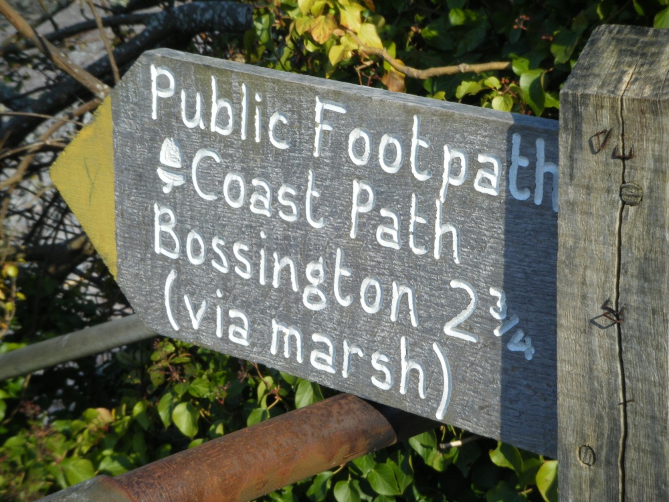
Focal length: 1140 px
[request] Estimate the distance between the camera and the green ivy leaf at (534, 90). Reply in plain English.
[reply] 1119 mm, roughly.
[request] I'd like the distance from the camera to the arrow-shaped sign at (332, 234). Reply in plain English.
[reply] Close to 929 mm.
